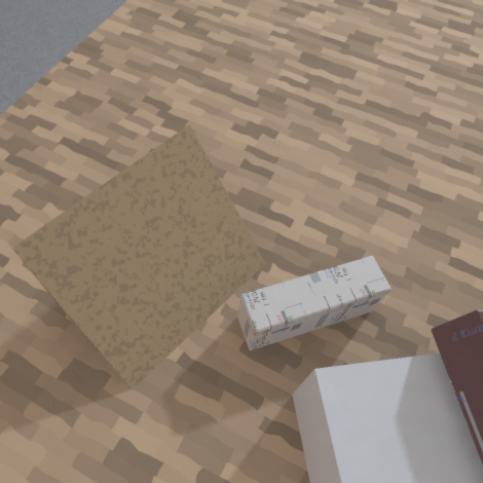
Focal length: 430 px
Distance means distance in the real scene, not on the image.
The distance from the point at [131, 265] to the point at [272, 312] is 8.5 cm.
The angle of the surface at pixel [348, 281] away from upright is 90°.
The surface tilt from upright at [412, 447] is 90°.
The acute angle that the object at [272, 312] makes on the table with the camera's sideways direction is 20°.
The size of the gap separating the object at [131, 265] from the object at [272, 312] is 1.3 cm.
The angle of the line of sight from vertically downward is 30°.
